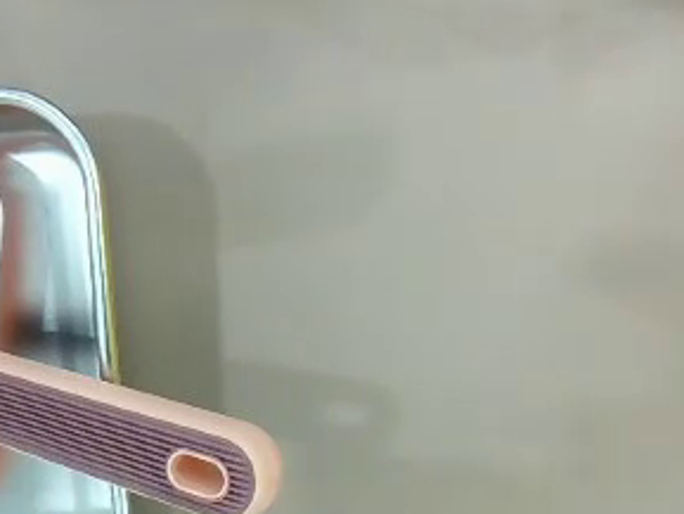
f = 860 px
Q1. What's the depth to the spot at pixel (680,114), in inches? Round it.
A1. Approximately 11 in.

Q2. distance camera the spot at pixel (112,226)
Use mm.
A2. It's 273 mm away.

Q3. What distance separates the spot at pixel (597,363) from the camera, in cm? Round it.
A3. The depth is 29 cm.

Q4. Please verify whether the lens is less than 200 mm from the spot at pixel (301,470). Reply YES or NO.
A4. NO.

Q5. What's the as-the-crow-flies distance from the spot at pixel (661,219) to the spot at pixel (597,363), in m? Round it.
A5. I get 0.06 m.

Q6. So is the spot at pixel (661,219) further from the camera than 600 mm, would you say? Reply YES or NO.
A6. NO.

